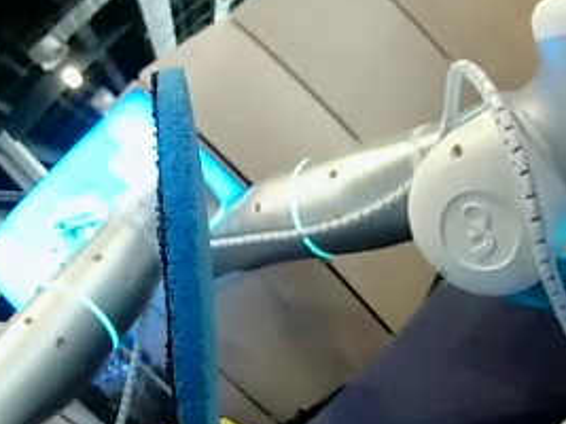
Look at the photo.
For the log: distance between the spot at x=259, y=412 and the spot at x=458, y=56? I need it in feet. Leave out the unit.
7.6

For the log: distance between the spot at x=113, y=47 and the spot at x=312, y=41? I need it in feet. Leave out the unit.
17.0

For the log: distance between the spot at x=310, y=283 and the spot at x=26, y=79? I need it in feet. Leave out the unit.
18.9

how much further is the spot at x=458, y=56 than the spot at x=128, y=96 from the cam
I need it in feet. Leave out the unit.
2.2

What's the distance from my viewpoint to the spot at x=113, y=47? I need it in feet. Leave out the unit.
20.7

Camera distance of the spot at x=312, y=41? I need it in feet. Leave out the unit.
7.5

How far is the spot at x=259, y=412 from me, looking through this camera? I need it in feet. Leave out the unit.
7.4

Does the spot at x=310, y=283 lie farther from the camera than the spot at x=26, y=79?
No

